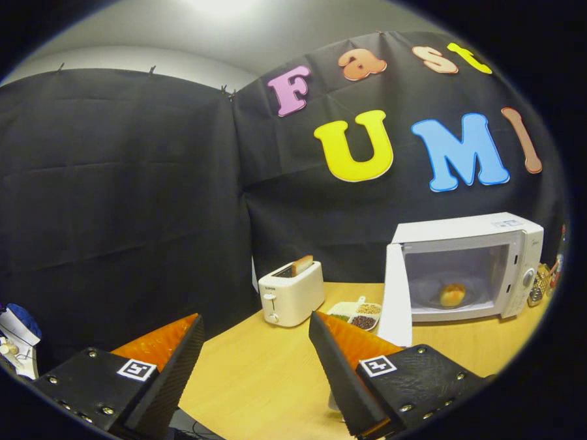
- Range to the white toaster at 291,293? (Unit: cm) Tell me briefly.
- Depth: 49.8 centimetres.
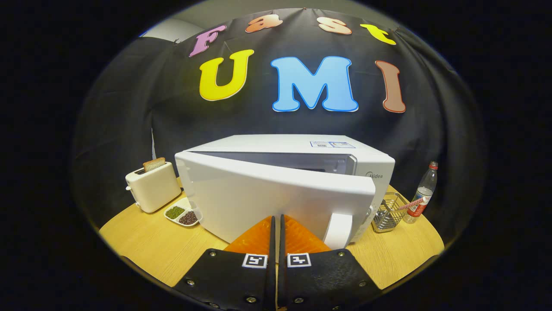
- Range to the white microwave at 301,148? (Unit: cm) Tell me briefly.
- Depth: 22.3 centimetres.
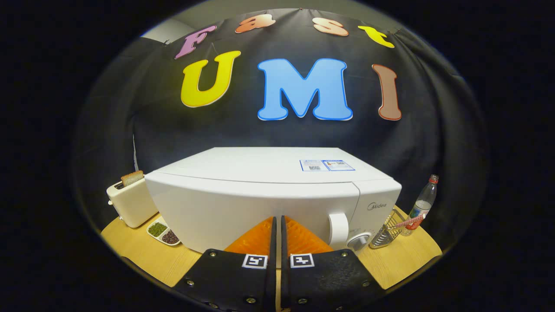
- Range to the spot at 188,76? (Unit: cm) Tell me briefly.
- Depth: 44.0 centimetres.
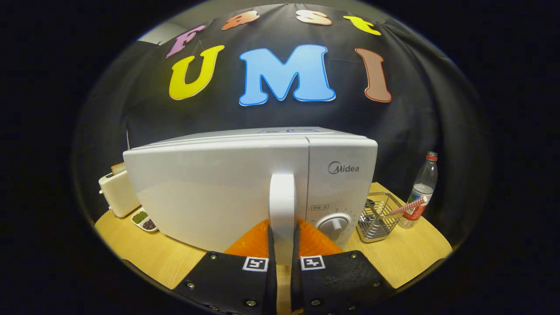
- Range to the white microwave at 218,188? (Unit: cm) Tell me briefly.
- Depth: 12.7 centimetres.
